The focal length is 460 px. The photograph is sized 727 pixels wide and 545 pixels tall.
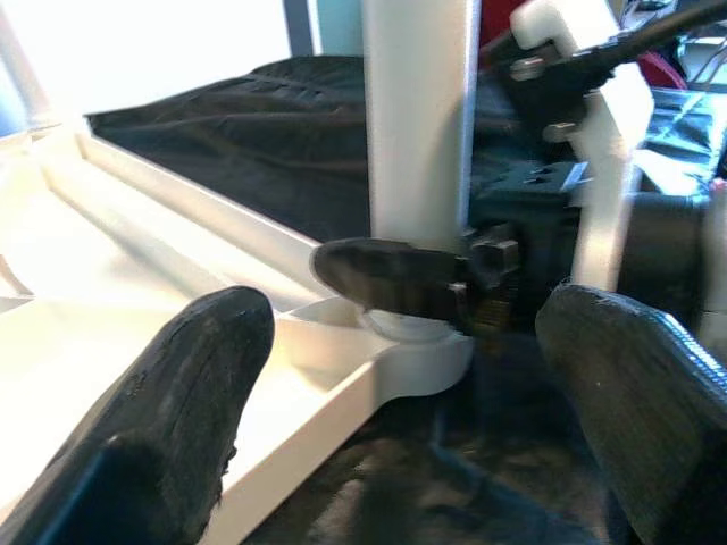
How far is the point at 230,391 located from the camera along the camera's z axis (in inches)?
3.02

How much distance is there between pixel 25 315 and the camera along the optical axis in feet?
0.767

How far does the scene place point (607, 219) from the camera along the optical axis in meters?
0.136

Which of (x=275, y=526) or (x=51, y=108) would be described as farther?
(x=51, y=108)

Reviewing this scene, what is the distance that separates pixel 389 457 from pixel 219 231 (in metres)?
0.191

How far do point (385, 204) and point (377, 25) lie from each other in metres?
0.063

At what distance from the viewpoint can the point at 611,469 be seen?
0.251ft

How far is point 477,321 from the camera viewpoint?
17.5 cm

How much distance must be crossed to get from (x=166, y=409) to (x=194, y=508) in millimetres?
17

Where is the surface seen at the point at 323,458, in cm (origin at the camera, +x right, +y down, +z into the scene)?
(-1.9, 7.7, 18.9)

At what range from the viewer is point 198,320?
0.245ft

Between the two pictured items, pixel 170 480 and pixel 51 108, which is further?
pixel 51 108

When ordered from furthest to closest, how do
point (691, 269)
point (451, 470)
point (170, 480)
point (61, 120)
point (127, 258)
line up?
1. point (61, 120)
2. point (127, 258)
3. point (451, 470)
4. point (691, 269)
5. point (170, 480)

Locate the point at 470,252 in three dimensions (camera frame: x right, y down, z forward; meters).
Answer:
(0.036, -0.006, 0.165)

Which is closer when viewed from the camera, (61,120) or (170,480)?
(170,480)

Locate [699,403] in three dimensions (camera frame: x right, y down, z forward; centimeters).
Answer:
(4.3, 1.8, 6.0)

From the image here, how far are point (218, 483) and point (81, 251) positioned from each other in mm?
317

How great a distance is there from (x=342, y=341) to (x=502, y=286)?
0.081 m

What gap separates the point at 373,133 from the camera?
0.556 ft

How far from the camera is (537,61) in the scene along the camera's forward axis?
137 millimetres

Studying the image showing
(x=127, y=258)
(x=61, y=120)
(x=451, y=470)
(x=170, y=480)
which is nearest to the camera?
(x=170, y=480)

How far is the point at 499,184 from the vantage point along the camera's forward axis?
170 mm

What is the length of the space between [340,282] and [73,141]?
0.434 metres
